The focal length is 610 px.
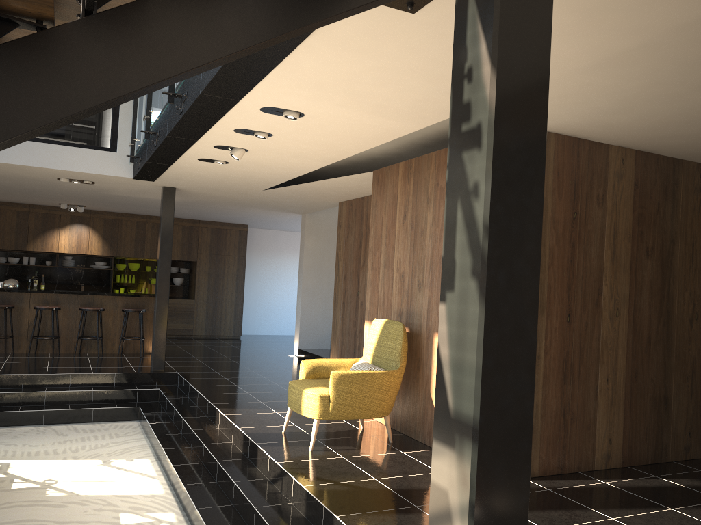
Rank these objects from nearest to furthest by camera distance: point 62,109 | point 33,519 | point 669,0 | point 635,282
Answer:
point 62,109
point 669,0
point 33,519
point 635,282

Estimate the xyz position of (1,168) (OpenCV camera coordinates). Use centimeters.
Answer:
(-462, -136, 804)

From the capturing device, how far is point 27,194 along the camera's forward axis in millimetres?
10786

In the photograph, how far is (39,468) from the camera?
5.91 meters

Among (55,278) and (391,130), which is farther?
(55,278)

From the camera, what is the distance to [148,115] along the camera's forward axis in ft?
20.3

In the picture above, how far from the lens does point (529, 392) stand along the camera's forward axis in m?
1.46

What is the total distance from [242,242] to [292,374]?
5829 millimetres

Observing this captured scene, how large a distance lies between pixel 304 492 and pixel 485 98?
3.40m

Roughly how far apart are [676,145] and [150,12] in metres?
4.44

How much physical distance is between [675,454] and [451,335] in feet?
16.2

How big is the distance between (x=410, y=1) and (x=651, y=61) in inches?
57.6

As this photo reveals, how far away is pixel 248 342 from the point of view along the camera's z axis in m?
13.4

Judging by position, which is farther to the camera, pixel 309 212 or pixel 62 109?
pixel 309 212

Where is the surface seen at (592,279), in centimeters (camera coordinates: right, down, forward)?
(197, 7, 495)

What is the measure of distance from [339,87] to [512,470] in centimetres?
305

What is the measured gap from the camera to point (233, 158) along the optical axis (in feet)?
20.0

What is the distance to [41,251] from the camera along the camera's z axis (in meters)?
12.5

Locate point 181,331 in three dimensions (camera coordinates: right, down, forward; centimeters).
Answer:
(-382, 137, 1373)

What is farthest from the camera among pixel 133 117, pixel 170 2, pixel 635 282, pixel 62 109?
pixel 133 117

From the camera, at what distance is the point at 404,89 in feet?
12.9

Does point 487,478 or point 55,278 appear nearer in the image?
point 487,478

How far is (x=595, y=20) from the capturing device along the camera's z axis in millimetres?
2794
